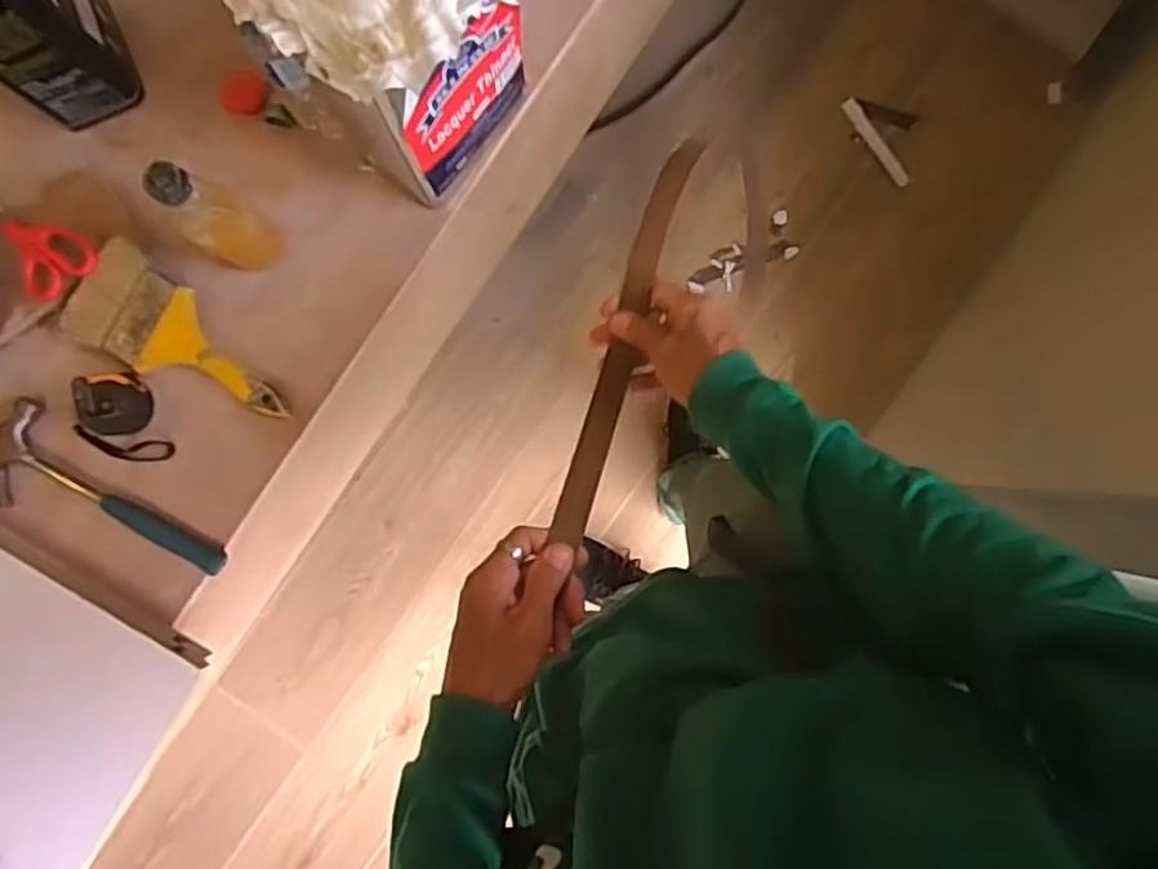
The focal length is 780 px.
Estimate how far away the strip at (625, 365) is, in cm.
55.1
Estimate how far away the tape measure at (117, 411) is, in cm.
73.1
